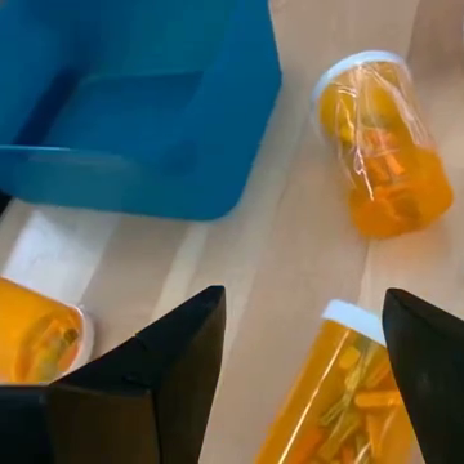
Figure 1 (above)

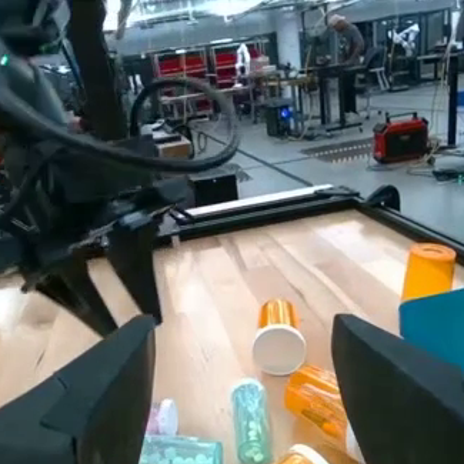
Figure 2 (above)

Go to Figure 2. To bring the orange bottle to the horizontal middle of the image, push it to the left.
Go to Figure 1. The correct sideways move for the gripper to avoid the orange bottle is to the left.
